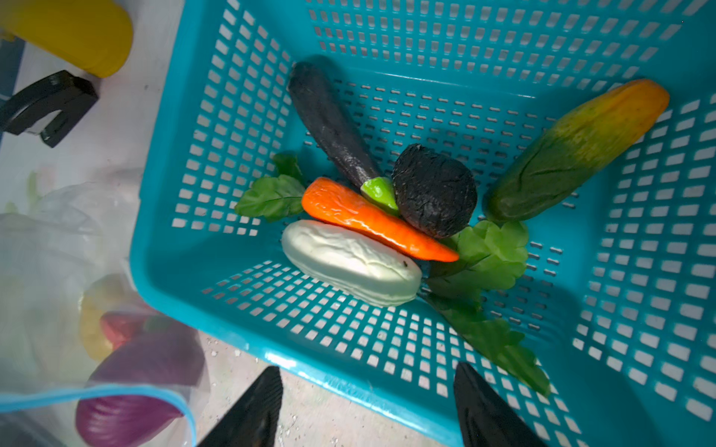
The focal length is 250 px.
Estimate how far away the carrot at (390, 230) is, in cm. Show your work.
Physical span ≈ 14.0 cm
Edges: (306, 190), (454, 261)
Span in pixels = √((454 - 306)² + (261 - 190)²) = 164 px
Distance from the camera = focal length × physical span / span in pixels = 250 × 14.0 / 164 = 21.3 cm
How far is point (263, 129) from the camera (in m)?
0.234
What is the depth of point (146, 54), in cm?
31.7
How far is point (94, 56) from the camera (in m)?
0.305
